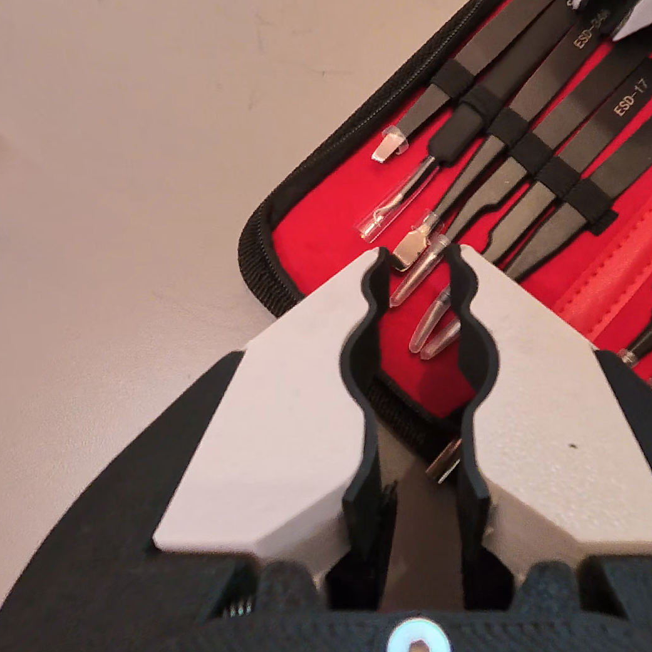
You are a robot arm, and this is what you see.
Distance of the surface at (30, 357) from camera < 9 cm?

Nope.

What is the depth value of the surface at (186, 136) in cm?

17.2 cm.

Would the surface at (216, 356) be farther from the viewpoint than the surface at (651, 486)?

Yep.

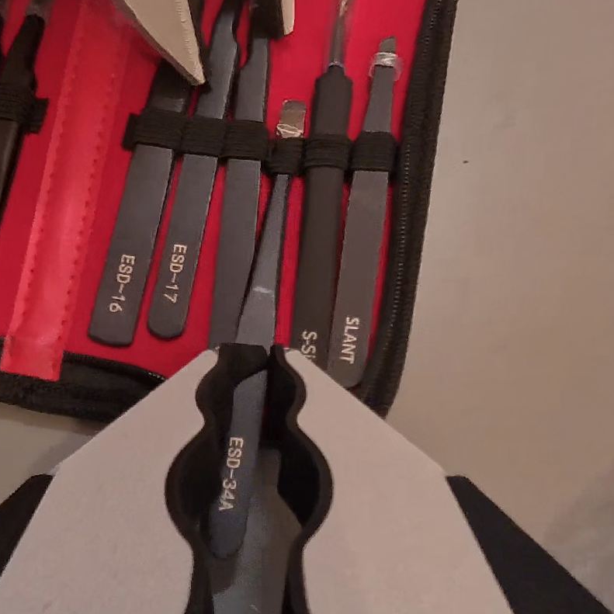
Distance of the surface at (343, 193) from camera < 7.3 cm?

Nope.

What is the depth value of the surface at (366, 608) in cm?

7.0 cm.

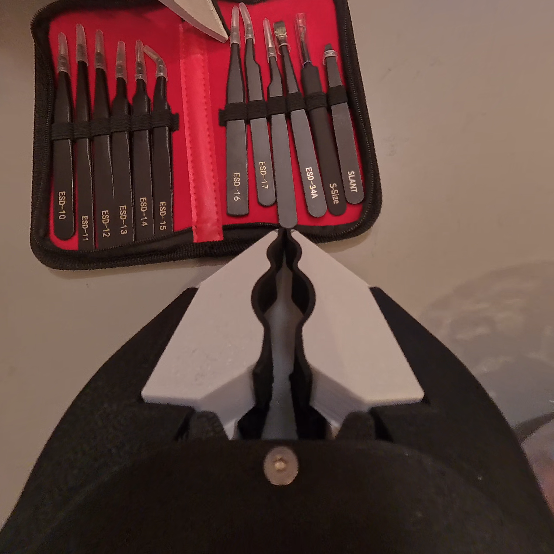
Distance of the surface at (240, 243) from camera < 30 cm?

Yep.

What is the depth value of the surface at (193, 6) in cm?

14.9 cm.

